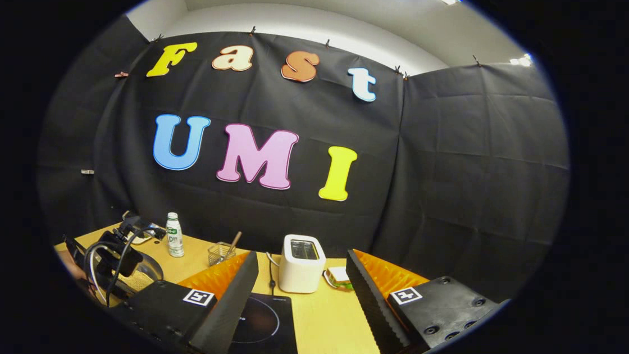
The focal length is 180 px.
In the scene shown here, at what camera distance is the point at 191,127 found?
74.5 centimetres

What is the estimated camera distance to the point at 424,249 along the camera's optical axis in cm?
79.3

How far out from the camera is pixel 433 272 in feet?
2.217

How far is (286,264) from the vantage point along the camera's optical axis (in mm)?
481

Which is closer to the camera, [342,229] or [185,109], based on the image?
[185,109]

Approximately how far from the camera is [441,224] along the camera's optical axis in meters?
0.759

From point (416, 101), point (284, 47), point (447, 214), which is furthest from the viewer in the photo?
point (416, 101)

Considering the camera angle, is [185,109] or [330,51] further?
[330,51]

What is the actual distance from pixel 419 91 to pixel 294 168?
3.616ft

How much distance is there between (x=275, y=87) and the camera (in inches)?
35.06

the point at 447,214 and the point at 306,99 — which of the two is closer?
the point at 447,214

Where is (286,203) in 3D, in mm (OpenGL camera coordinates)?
(-148, -156, -936)

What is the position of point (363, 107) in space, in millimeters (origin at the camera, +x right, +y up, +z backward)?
(312, 494, -1034)

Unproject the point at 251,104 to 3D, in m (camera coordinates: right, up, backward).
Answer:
(-0.336, 0.443, -0.865)

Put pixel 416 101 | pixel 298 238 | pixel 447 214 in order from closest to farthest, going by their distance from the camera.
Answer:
1. pixel 298 238
2. pixel 447 214
3. pixel 416 101

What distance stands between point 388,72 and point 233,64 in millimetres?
1125

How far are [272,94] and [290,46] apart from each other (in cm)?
47.5

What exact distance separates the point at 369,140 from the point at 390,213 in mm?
529

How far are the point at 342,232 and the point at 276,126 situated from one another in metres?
0.780

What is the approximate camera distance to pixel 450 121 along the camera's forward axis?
812 mm

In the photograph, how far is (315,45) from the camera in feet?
3.153

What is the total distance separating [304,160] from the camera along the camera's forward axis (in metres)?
0.950

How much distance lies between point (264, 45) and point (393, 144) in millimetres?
1153
